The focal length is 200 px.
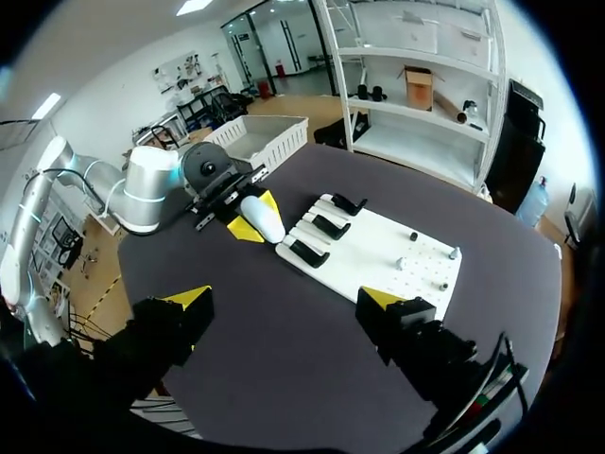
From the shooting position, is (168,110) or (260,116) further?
(168,110)

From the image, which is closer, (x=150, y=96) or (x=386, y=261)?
(x=386, y=261)

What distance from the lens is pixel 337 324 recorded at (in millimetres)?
246

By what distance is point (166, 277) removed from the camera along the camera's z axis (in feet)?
1.225

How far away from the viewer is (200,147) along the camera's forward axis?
0.240m

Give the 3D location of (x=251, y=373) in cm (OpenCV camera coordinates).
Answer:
(-5.6, 22.0, 22.3)

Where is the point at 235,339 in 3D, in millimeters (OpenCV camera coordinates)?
(-85, 184, 263)

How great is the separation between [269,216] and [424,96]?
53.51 inches

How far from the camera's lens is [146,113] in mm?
2880

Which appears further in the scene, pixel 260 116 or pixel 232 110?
pixel 232 110

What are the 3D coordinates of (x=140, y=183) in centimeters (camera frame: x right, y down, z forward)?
(-28.4, -6.9, 29.6)

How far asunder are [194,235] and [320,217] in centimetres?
29.9

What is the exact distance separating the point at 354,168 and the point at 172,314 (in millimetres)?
466

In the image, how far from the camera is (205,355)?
9.85 inches

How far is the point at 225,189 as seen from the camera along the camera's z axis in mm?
266

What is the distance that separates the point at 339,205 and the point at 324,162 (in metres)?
0.186

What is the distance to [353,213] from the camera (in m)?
0.341

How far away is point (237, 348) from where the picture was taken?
25.3cm

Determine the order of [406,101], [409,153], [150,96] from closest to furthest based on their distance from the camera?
[406,101]
[409,153]
[150,96]

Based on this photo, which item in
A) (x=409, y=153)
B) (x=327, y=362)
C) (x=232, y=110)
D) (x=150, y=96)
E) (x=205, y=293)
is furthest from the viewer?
(x=150, y=96)

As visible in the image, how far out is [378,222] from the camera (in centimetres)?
32.9

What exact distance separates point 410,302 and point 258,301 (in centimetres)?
26.5

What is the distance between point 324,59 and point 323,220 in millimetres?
3703
